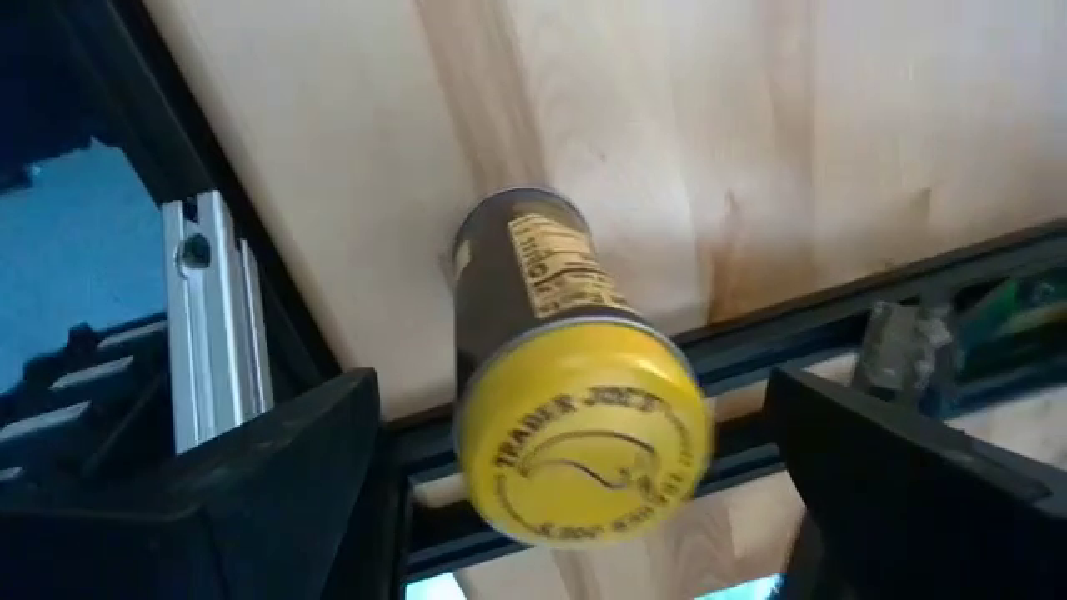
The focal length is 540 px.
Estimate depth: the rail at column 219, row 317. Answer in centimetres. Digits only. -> 15.9
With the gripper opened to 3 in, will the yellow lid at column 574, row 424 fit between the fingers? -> Yes.
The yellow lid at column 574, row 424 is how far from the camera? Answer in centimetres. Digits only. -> 9.4
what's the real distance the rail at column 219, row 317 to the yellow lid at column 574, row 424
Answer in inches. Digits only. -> 4.7
